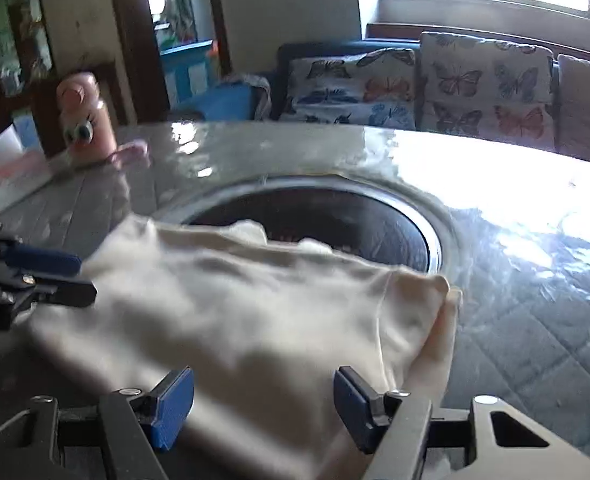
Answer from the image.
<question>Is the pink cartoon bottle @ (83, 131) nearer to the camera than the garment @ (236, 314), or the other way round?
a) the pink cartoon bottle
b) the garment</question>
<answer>b</answer>
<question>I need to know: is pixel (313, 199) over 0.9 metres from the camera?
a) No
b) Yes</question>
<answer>a</answer>
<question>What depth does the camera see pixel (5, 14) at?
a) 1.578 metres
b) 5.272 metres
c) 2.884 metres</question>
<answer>c</answer>
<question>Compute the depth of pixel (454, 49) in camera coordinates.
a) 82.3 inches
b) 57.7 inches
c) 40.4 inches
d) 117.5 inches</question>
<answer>b</answer>
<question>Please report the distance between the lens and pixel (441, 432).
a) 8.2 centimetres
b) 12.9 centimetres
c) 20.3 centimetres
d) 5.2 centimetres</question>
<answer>a</answer>
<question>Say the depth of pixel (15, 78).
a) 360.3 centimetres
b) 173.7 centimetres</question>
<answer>a</answer>
